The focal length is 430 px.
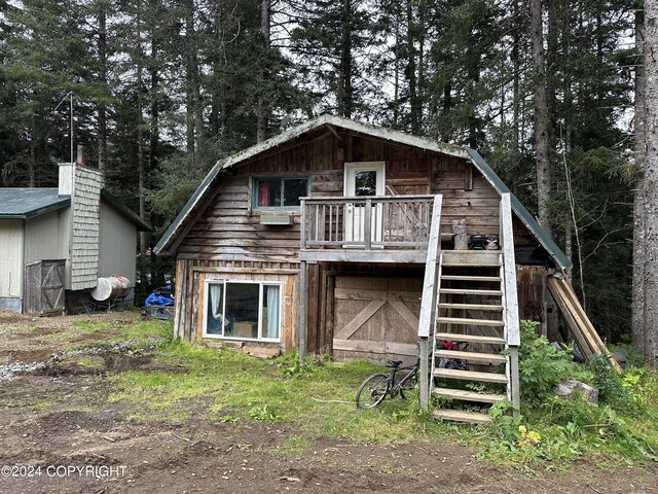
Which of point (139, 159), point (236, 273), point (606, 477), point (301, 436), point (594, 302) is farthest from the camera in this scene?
point (139, 159)

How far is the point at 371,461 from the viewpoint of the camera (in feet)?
14.4

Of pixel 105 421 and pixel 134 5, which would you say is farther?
pixel 134 5

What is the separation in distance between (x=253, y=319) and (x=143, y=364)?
2.39 metres

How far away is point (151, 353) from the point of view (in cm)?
954

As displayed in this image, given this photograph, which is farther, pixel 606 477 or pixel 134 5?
pixel 134 5

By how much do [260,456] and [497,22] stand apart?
13.9m

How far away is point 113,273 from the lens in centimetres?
1789

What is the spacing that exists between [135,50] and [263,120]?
8.80m

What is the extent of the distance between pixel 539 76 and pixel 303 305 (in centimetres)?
794

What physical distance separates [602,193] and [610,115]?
3115 millimetres

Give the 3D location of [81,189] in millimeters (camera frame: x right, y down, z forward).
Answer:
(-8936, -2062, 15547)

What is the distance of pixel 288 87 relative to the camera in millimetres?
15641

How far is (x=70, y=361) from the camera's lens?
28.3 feet

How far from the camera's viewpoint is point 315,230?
8.12m

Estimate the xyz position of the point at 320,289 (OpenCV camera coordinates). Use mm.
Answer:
(-188, 918, 9258)

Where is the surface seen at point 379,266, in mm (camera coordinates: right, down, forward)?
(1052, 393, 8891)

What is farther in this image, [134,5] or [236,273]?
[134,5]

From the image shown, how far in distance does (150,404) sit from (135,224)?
15.0 metres

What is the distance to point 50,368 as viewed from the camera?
26.3ft

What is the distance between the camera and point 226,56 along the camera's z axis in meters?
16.5

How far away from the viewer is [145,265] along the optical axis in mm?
21859

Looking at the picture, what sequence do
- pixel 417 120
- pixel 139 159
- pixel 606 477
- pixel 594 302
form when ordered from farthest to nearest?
pixel 139 159 > pixel 417 120 > pixel 594 302 > pixel 606 477
